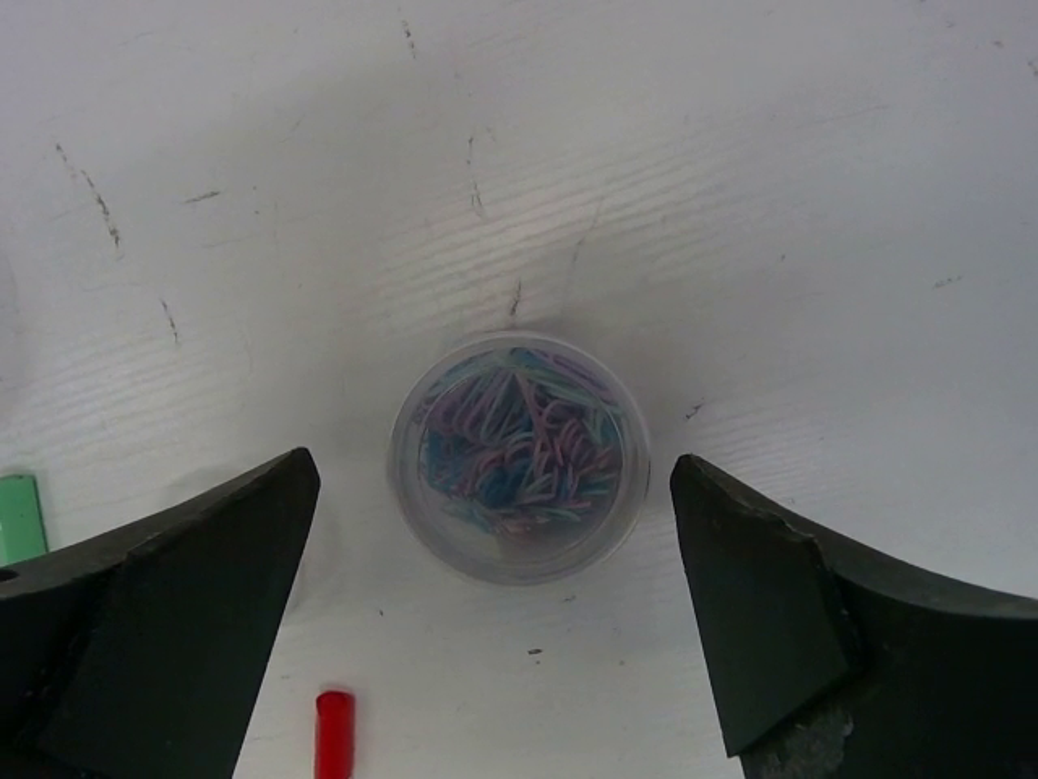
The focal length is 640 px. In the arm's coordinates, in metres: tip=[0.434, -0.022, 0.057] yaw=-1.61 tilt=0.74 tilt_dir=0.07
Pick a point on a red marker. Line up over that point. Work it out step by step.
Red marker: at (336, 706)
Going straight down, the gripper lands at: (493, 468)
Error right in the image ≈ -0.058 m
Error up in the image ≈ -0.094 m
Image right, in the arm's axes = (cos(yaw), sin(yaw)) = (cos(-1.61), sin(-1.61)) = (-0.039, -0.999)
Image up, in the arm's axes = (-sin(yaw), cos(yaw)) = (0.999, -0.039)
Move = error right × image right + error up × image up = -0.058 × (-0.039, -0.999) + (-0.094) × (0.999, -0.039) = (-0.092, 0.062) m
New position = tip + move = (0.434, -0.022) + (-0.092, 0.062) = (0.342, 0.040) m
Distance to move = √((-0.092)² + 0.062²) = 0.111 m
Already lined up (within 0.02 m)? 0.111 ≥ 0.02, so no
